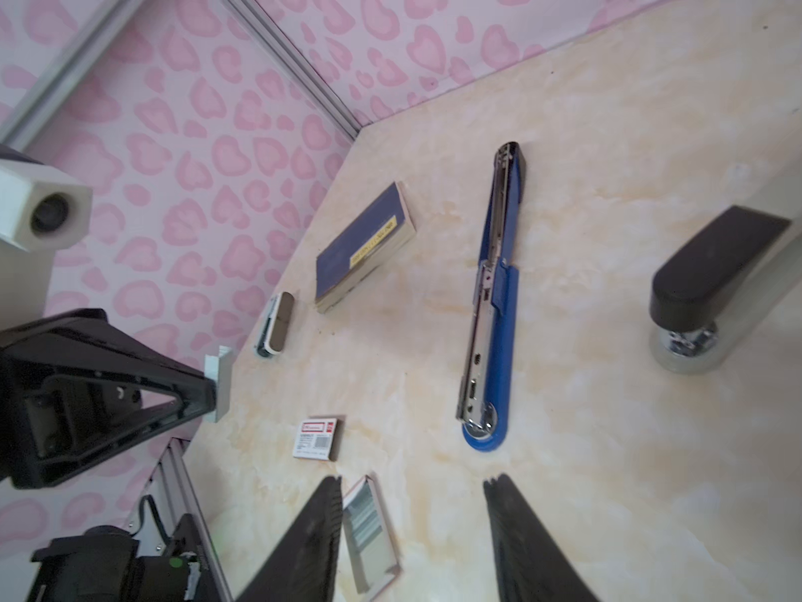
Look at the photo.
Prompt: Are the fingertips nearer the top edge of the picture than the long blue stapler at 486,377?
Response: No

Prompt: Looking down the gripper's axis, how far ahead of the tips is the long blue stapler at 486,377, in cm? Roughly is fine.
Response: Approx. 15 cm

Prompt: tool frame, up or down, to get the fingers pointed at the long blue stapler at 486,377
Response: Down

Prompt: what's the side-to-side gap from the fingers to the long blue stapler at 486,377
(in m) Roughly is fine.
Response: Right by 0.06 m

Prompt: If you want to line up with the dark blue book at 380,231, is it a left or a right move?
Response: Left

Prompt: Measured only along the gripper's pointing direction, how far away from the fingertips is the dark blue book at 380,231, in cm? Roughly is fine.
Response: Approx. 40 cm

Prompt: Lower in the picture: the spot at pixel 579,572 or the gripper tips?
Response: The spot at pixel 579,572

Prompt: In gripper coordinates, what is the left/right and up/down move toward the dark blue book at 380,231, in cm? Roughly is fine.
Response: Left by 4 cm, down by 4 cm

